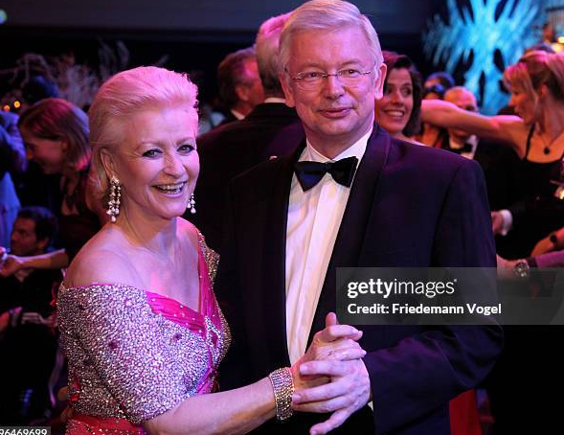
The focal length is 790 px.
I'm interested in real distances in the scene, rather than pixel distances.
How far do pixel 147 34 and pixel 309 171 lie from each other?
8518 mm

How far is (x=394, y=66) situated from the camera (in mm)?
3408

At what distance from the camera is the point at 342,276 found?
1.73 metres

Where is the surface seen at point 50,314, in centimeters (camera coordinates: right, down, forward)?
(-118, 49, 402)

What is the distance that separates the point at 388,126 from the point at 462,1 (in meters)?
7.50

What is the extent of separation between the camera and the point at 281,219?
185cm

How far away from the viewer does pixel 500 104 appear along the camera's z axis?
32.4 ft

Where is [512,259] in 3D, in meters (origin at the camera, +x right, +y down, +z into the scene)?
(0.96, 0.17, 3.28)

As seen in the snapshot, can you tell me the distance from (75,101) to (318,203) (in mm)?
8085

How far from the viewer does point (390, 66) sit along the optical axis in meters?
3.39

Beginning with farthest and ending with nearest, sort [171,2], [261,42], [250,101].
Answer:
[171,2] > [250,101] > [261,42]

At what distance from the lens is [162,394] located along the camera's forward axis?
1.67 m

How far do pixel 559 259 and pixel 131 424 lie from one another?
175 centimetres

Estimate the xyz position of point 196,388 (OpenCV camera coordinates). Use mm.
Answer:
(-201, 404, 1869)

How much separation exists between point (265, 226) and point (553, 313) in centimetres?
160

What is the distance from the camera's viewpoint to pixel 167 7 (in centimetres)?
986

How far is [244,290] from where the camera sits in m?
1.87

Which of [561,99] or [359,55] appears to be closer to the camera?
[359,55]

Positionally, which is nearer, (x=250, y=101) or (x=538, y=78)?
(x=538, y=78)

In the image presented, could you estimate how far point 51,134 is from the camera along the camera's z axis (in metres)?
3.66

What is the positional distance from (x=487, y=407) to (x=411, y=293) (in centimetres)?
310

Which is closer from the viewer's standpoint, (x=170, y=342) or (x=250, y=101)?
(x=170, y=342)

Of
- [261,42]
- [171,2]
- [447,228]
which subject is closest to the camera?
[447,228]
